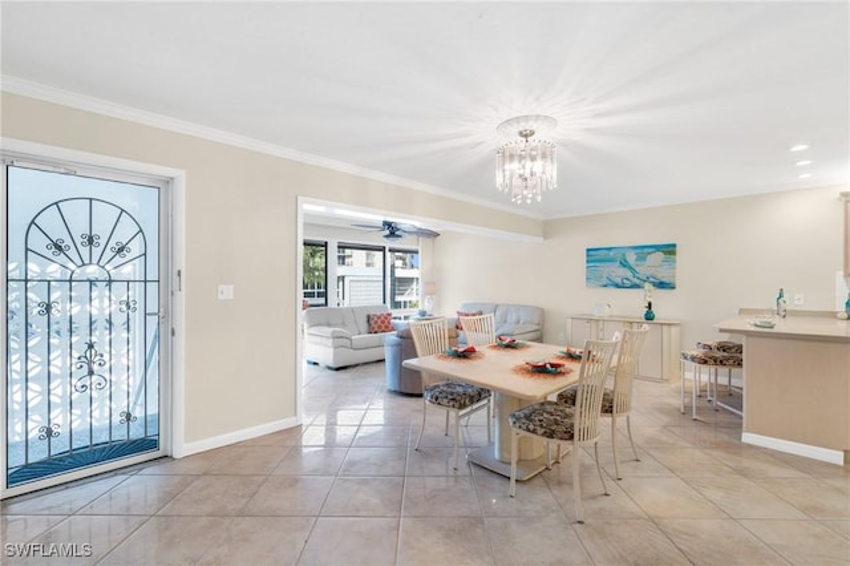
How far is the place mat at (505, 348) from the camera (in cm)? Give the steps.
Endpoints: (486, 347), (530, 346)
Physical size ≈ 39.5 cm
Apparent size = √((530 - 486)² + (347 - 346)²) = 44 px
Focal length ≈ 390 px
Depth = focal length · physical size / apparent size = 390 · 39.5 / 44 = 350.1 cm
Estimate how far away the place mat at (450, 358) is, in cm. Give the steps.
Endpoints: (437, 358), (484, 354)
Physical size ≈ 36.8 cm
Apparent size = √((484 - 437)² + (358 - 354)²) = 47 px
Depth = focal length · physical size / apparent size = 390 · 36.8 / 47 = 305.4 cm
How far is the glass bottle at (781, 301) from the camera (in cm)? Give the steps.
Endpoints: (780, 288), (781, 318)
Physical size ≈ 32.6 cm
Apparent size = √((781 - 780)² + (318 - 288)²) = 30 px
Depth = focal length · physical size / apparent size = 390 · 32.6 / 30 = 423.8 cm
